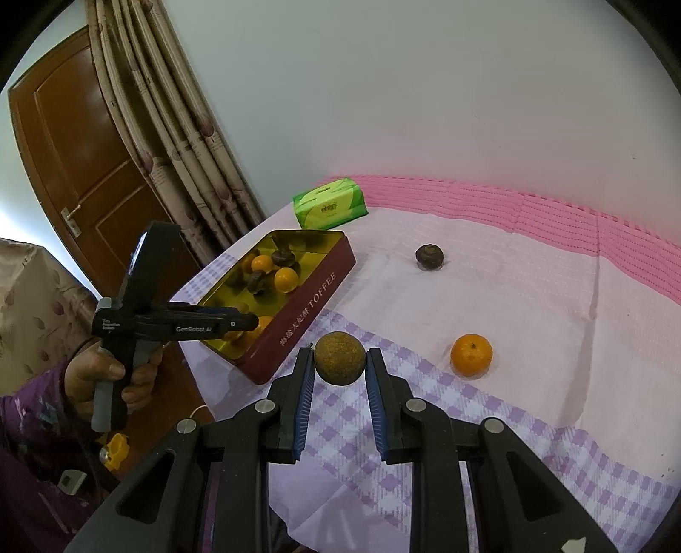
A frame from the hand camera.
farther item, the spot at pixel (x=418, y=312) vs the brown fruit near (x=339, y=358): the spot at pixel (x=418, y=312)
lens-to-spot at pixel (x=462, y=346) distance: 208 mm
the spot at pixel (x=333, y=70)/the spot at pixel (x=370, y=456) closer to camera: the spot at pixel (x=370, y=456)
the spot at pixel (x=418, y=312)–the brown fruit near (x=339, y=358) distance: 194 mm
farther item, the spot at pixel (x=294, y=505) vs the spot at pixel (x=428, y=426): the spot at pixel (x=294, y=505)
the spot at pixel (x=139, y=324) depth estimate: 161 mm
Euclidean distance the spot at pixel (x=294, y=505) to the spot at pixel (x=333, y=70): 761 mm
